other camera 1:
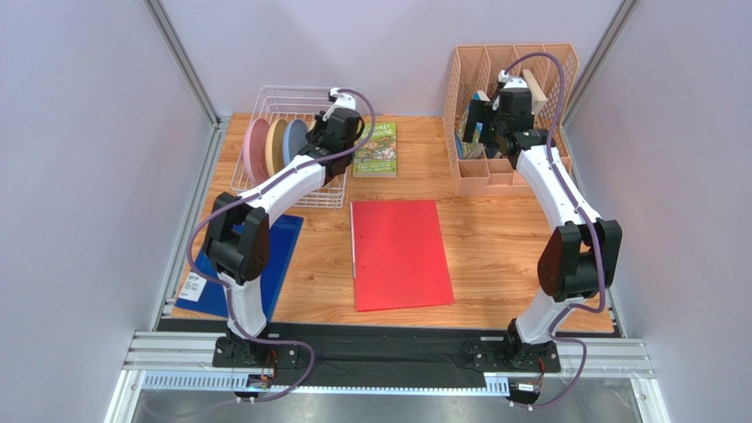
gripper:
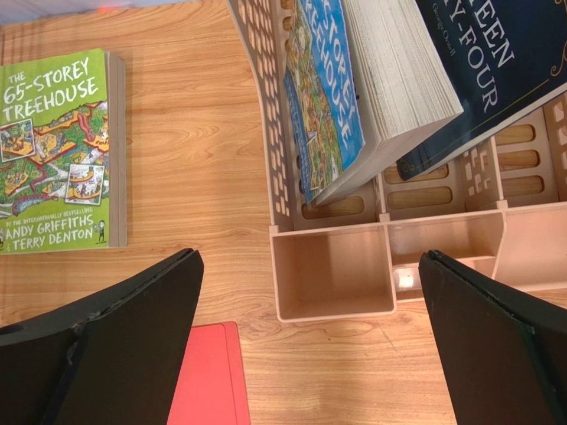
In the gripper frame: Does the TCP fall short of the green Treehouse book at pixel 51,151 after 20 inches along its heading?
Nope.
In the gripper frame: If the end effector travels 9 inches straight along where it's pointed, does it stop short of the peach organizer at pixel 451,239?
Nope.
